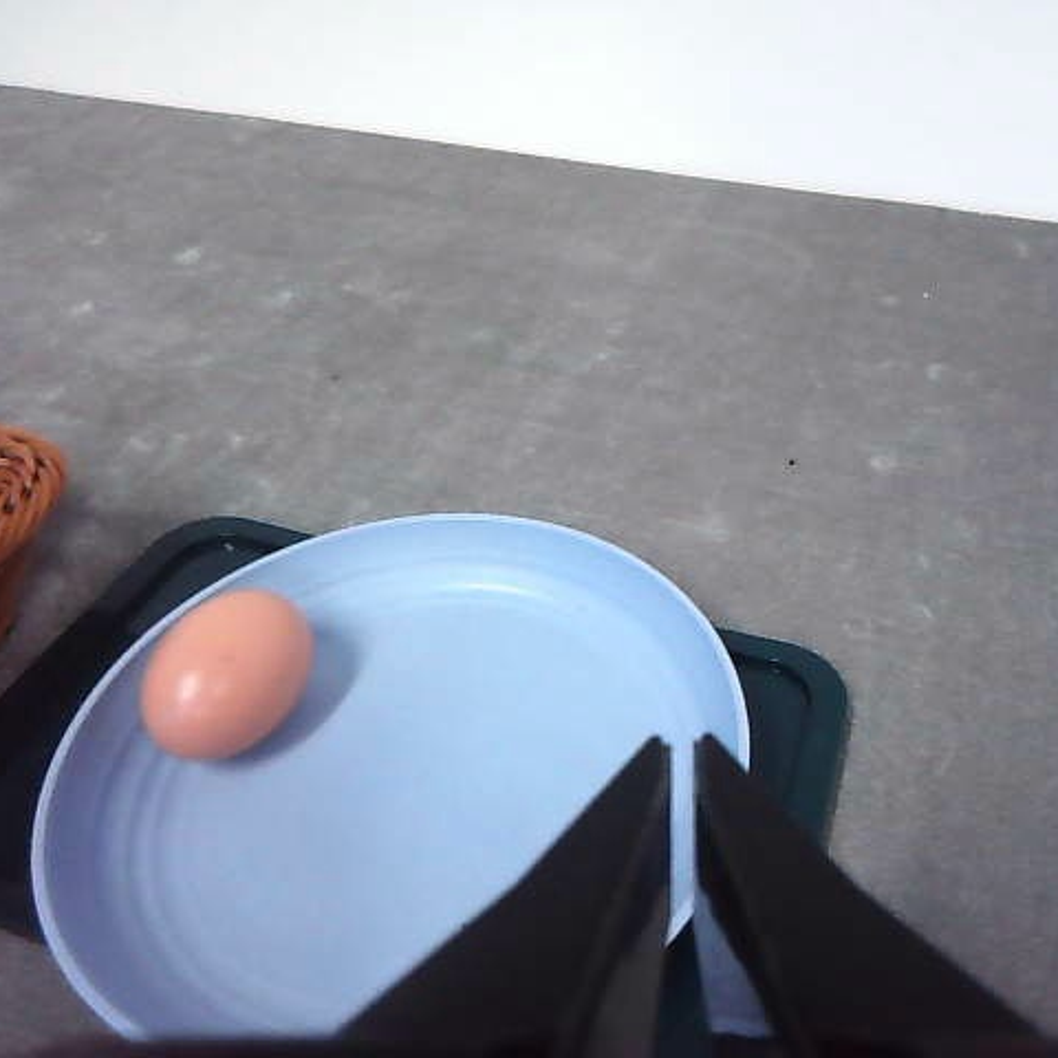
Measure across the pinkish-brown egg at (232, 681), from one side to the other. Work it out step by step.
Actual span ≈ 4.5 cm
Edges: (175, 624), (277, 725)
Span in pixels = √((277 - 175)² + (725 - 624)²) = 144 px
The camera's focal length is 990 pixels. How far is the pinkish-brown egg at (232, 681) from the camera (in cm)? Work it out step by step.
Distance = focal length · actual span / span in pixels = 990 · 4.5 / 144 = 30.9 cm
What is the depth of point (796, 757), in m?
0.323
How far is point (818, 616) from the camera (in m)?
0.378
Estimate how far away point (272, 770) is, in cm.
31.1
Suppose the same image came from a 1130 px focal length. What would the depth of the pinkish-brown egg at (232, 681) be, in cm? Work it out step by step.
Distance = focal length · actual span / span in pixels = 1130 · 4.5 / 144 = 35.3 cm
